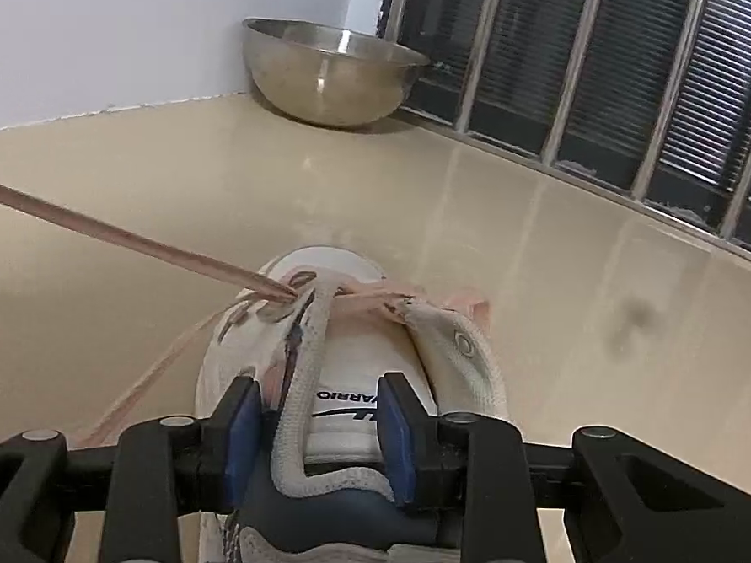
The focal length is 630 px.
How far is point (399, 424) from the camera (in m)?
0.106
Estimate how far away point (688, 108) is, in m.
0.692
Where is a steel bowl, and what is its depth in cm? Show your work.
Position in the image: (321, 73)
Opposite edges: (245, 61), (408, 91)
Span in the image = √((408 - 245)² + (91 - 61)²) = 166 px
Physical span ≈ 19.8 cm
Distance = focal length · physical span / span in the image = 630 · 19.8 / 166 = 75.1 cm
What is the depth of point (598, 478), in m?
0.074
